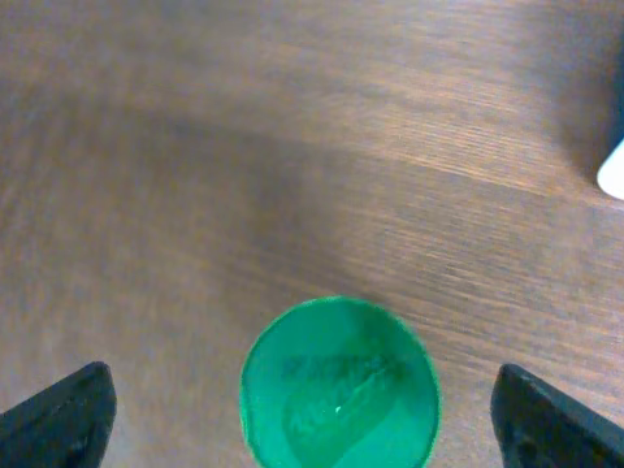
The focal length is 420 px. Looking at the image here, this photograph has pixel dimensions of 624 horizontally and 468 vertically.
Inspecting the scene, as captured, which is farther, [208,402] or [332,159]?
[332,159]

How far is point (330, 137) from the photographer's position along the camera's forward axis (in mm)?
265

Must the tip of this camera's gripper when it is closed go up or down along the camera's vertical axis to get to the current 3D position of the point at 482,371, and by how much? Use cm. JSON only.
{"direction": "down", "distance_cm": 3.4}

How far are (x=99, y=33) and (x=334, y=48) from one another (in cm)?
19.1

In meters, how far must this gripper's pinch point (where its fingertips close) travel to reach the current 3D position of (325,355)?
0.04

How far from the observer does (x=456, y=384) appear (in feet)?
0.70

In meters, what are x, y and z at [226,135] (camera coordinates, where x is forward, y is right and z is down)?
(0.278, -0.057, -0.065)

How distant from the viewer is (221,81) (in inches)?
11.49

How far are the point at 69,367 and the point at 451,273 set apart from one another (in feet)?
0.75

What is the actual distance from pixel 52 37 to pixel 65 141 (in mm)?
104

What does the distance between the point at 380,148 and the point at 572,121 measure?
109 mm

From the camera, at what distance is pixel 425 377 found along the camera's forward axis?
5.05 inches

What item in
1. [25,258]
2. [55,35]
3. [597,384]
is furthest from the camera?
[55,35]

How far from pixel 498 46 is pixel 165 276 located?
251 millimetres

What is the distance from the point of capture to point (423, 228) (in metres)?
0.24

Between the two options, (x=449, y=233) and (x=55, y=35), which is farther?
(x=55, y=35)

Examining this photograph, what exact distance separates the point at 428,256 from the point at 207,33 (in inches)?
8.90

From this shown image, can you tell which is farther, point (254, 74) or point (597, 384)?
point (254, 74)

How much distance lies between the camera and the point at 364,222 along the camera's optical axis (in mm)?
245

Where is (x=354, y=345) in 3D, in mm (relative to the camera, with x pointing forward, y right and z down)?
(133, 13, 35)

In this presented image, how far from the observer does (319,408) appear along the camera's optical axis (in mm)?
132

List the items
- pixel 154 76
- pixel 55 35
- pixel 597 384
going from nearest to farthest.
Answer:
pixel 597 384 < pixel 154 76 < pixel 55 35

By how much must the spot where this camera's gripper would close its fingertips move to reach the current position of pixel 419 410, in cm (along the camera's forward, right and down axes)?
(3.1, 3.5, 1.8)

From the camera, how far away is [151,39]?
314 mm

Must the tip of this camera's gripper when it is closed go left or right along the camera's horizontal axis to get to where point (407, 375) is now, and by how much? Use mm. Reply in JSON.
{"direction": "right", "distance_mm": 32}

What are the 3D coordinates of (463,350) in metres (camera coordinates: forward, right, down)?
(0.217, 0.077, 0.059)

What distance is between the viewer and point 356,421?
129 mm
